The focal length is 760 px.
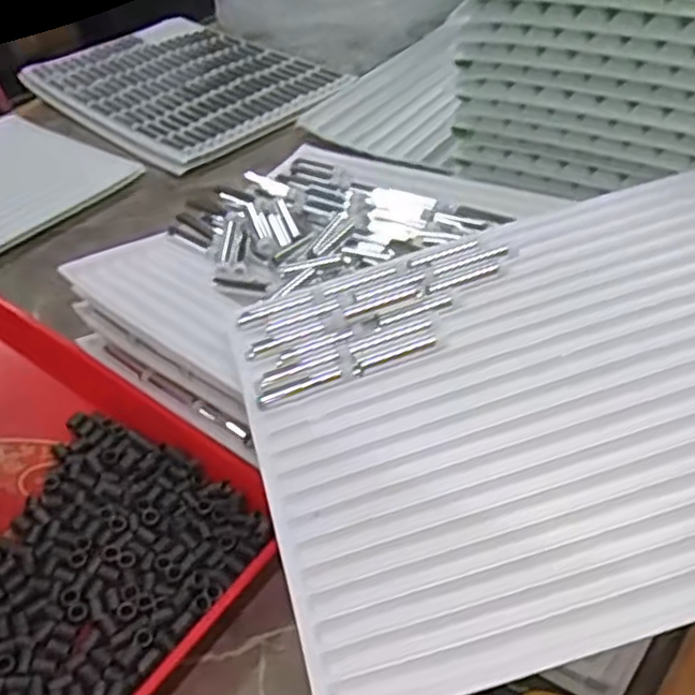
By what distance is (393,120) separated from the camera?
1.011 m

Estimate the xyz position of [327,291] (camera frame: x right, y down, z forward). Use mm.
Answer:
(-15, -41, 562)

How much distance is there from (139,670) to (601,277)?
394mm

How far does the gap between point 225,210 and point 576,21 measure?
0.345 meters

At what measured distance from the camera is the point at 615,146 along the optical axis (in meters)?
0.683

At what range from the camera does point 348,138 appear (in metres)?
1.028

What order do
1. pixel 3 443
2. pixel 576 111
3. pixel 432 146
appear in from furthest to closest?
pixel 432 146 > pixel 576 111 > pixel 3 443

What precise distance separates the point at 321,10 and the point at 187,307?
2.806ft

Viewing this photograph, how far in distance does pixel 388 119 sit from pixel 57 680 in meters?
0.777

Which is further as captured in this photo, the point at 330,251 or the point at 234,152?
the point at 234,152

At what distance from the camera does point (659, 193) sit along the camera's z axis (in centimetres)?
60.2

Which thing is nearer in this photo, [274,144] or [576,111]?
[576,111]

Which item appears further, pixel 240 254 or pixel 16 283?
pixel 16 283

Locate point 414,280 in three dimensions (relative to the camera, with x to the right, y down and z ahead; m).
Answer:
(0.049, -0.048, 0.553)

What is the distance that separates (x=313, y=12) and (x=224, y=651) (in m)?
1.091

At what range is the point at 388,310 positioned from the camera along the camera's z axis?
53.2cm

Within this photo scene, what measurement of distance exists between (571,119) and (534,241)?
0.194 metres

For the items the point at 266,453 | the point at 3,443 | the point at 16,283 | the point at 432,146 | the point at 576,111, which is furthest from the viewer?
the point at 432,146

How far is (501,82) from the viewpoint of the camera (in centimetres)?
71.5

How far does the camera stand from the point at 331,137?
1035 mm

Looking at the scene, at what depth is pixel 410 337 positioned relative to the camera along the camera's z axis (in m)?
0.510

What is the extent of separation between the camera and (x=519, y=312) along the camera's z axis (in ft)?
1.667

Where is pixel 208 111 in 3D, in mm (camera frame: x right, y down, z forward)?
(-208, -354, 1149)
